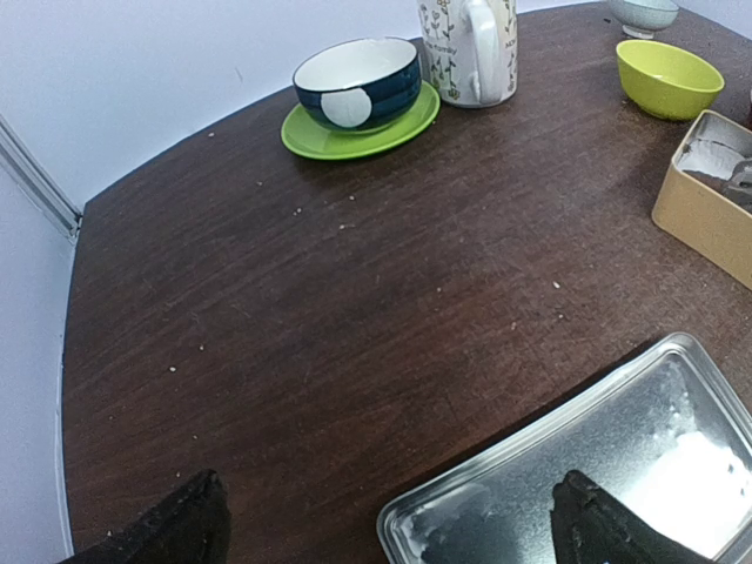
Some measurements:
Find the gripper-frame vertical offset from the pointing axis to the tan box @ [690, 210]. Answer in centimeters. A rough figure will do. 5 cm up.
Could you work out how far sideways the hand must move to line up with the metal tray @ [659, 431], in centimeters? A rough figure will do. 14 cm to the right.
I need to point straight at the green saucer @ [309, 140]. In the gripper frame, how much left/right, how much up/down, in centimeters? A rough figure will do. 7 cm to the left and 7 cm up.
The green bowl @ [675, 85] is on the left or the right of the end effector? Right.
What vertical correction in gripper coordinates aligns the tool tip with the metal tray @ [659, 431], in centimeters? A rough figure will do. 4 cm down.
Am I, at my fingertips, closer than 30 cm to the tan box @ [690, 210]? Yes.
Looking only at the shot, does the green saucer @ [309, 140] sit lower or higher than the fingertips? Higher.
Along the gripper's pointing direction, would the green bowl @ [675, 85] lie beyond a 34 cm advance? No.
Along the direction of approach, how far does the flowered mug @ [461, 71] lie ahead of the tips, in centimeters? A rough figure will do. 30 cm.
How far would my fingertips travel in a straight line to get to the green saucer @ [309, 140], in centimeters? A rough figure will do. 31 cm.
